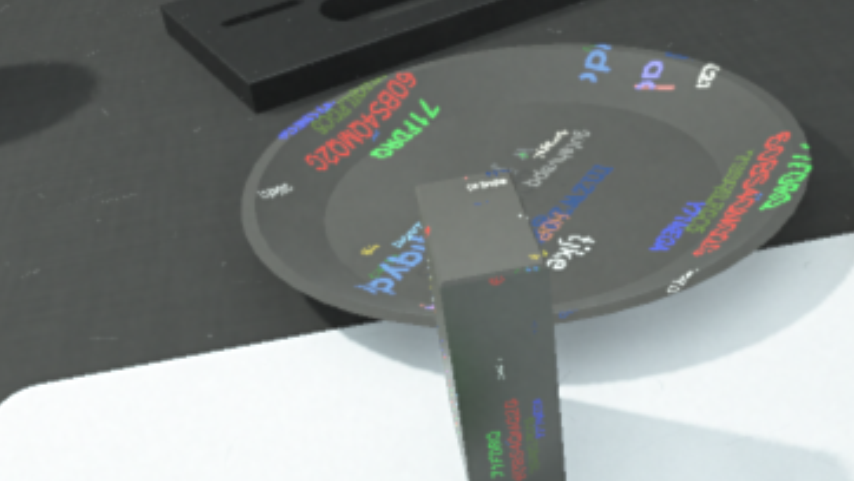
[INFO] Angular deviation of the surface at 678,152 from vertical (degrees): 90 deg
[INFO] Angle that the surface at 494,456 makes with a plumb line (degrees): 0 deg
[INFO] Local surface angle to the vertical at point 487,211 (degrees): 90 deg
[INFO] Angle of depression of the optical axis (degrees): 32 deg
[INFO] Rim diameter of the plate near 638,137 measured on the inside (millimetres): 170 millimeters
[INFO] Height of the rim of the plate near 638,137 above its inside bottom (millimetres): 12 millimeters
